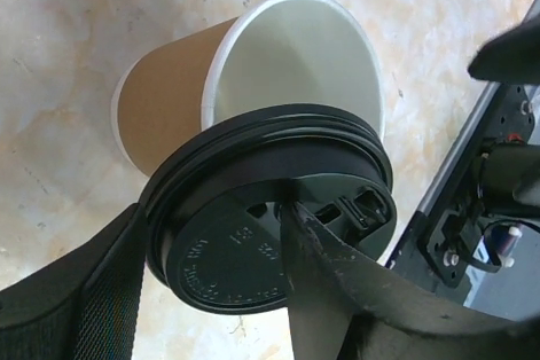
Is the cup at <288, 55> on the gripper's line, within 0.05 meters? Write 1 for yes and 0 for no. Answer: 1
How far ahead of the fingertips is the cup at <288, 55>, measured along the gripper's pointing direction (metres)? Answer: I'd say 0.079 meters.
